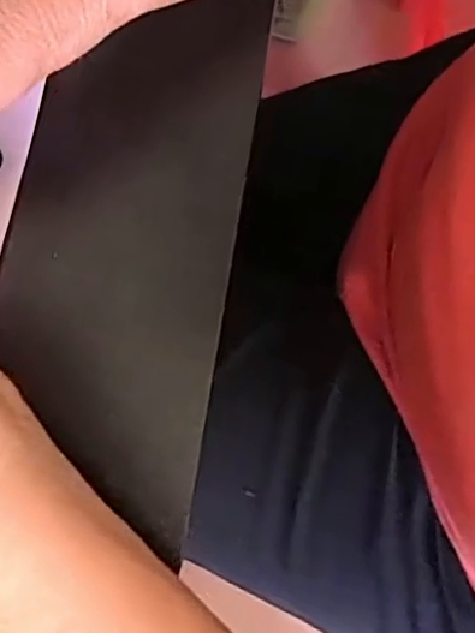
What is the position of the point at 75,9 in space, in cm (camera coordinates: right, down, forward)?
(-5.0, -9.5, 20.2)

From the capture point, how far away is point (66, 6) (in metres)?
0.200

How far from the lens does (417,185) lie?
0.360 metres

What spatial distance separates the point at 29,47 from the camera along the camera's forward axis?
198 mm

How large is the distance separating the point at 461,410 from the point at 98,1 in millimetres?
187

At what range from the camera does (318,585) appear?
42.3 centimetres

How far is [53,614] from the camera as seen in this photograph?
0.673 ft

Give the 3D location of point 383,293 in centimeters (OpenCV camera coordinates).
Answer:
(7.6, -1.6, 39.6)

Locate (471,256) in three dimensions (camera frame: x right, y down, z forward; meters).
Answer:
(0.084, -0.025, 0.270)

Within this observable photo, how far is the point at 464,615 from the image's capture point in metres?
0.388

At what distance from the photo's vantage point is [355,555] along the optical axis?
411 millimetres

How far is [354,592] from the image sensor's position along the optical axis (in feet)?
1.365

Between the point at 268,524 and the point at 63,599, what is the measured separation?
8.85 inches

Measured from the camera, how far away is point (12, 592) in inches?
7.96

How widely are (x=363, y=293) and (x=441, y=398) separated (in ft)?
0.380
